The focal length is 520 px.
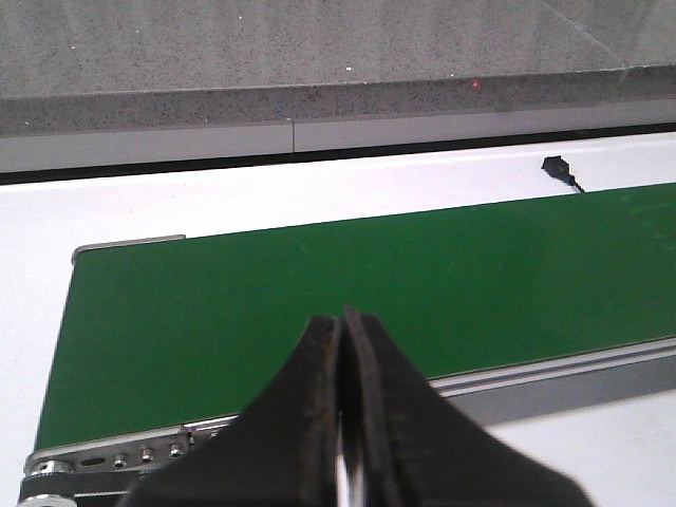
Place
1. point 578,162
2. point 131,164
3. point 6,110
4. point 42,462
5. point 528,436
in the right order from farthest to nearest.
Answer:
point 578,162 → point 131,164 → point 6,110 → point 528,436 → point 42,462

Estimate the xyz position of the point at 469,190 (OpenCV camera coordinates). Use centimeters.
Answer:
(14.1, -4.2, 55.9)

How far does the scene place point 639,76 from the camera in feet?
1.942

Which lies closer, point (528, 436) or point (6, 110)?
point (528, 436)

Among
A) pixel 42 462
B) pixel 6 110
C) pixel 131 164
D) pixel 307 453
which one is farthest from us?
pixel 131 164

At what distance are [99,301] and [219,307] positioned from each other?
79 mm

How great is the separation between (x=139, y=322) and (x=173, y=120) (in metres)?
0.260

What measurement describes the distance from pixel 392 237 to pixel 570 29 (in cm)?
44.1

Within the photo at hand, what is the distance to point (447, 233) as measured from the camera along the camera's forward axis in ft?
1.333

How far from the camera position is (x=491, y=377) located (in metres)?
0.322

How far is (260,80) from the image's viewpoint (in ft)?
1.724

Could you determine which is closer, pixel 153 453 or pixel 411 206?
pixel 153 453

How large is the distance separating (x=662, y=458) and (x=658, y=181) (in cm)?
34.7

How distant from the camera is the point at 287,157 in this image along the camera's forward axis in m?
0.589

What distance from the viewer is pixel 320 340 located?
0.104m

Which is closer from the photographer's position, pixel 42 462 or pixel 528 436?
pixel 42 462

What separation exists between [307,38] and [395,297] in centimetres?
37.6

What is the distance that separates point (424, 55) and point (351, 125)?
11.4 cm

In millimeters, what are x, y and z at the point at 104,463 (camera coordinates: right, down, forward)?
(-125, 124, 279)

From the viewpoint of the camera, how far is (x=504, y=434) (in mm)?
355

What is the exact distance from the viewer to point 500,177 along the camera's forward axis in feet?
1.897

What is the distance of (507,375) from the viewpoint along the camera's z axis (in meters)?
0.324

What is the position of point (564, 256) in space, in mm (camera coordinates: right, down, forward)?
(168, 19, 389)
